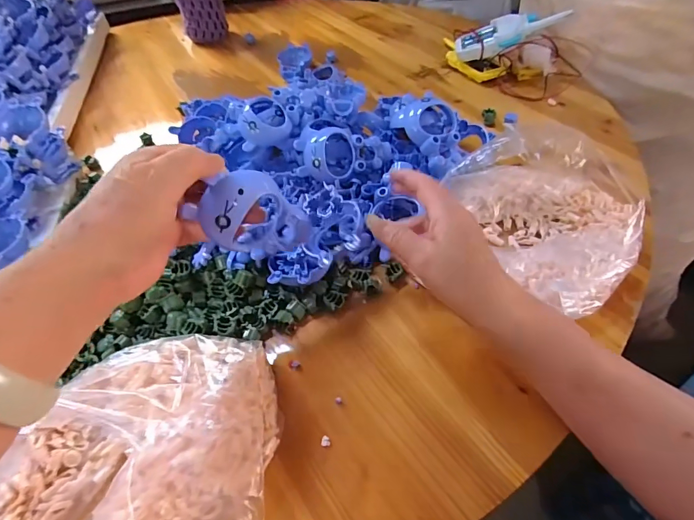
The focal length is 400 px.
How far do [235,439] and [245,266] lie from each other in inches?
6.08

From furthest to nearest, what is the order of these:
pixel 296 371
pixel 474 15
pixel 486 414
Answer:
pixel 474 15, pixel 296 371, pixel 486 414

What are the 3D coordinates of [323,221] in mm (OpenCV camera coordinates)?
(-23, -38, 392)

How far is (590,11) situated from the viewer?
623mm

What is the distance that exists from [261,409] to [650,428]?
262 mm

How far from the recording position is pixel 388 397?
1.065 ft

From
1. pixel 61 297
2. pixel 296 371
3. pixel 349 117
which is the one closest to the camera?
pixel 61 297

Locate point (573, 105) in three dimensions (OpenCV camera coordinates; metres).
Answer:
(0.333, -0.227, 0.577)

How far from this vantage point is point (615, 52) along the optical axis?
0.621 meters

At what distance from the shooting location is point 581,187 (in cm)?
44.1

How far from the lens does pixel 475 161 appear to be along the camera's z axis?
1.329 feet

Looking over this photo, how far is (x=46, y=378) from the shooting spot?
20.2 cm

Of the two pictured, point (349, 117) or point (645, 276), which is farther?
point (349, 117)

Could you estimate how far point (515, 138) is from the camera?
392mm

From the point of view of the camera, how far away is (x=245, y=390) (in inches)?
12.27

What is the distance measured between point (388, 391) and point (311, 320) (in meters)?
0.099

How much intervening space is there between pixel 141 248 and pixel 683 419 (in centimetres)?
33.0

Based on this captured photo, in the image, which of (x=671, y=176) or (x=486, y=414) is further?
(x=671, y=176)

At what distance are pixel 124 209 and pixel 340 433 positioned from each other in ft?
0.718

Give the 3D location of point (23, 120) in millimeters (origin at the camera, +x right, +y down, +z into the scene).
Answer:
(-391, -169, 497)

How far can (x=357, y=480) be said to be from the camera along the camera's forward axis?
289 millimetres

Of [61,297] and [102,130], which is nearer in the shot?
[61,297]

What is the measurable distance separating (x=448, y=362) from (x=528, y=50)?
20.95 inches
